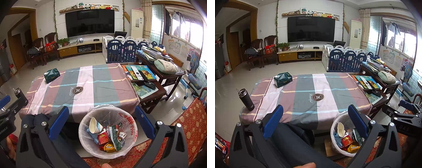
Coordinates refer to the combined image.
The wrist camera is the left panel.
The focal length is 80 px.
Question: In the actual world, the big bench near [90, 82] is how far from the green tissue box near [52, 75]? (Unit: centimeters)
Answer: ~38.3 centimeters

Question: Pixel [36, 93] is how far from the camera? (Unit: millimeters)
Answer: ~516 millimeters

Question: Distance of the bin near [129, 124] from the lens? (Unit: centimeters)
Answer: ~36.5 centimeters

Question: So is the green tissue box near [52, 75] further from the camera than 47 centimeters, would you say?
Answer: yep

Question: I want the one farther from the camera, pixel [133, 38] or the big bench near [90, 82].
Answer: pixel [133, 38]

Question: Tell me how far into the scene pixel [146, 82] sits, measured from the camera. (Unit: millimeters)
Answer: ~565 millimeters

